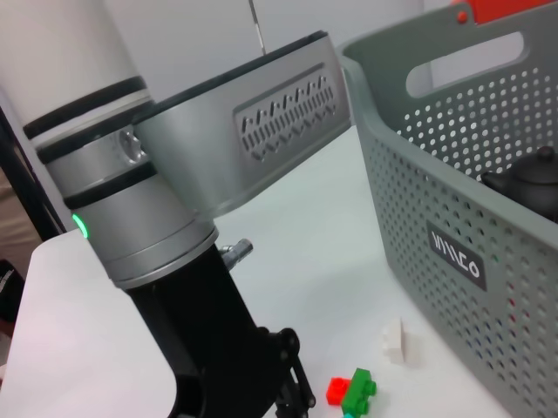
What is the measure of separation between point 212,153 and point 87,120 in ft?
0.189

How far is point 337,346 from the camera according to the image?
40.0cm

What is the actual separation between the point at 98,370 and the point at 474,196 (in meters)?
0.352

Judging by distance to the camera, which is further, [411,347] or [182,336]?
[411,347]

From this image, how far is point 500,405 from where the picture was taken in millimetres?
322

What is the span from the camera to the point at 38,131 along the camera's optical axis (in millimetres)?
226

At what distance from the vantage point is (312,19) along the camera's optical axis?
74.5cm

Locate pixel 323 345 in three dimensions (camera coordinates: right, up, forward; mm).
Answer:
(29, -102, 405)

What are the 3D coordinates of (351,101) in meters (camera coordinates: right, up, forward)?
(0.047, 0.077, 0.371)

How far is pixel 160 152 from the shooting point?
0.215 metres

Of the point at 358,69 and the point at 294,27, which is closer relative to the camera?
the point at 358,69

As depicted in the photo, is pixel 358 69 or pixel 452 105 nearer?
pixel 358 69

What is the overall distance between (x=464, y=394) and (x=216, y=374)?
172 mm

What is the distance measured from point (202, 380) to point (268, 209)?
14.76 inches

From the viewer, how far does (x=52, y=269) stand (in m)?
0.629

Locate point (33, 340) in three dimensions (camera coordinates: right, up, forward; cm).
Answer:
(-24.1, -12.4, 51.2)

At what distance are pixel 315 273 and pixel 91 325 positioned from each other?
0.219 meters

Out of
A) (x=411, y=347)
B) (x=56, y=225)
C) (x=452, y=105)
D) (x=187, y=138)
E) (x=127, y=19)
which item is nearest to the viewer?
(x=187, y=138)

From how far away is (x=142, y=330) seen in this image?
18.92 inches

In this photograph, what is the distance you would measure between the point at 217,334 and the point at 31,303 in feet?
1.315

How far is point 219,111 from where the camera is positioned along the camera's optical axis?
0.690ft

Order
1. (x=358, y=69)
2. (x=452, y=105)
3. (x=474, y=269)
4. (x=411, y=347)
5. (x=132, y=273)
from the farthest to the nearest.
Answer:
1. (x=452, y=105)
2. (x=411, y=347)
3. (x=358, y=69)
4. (x=474, y=269)
5. (x=132, y=273)

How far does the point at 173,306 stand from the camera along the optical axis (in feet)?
0.794
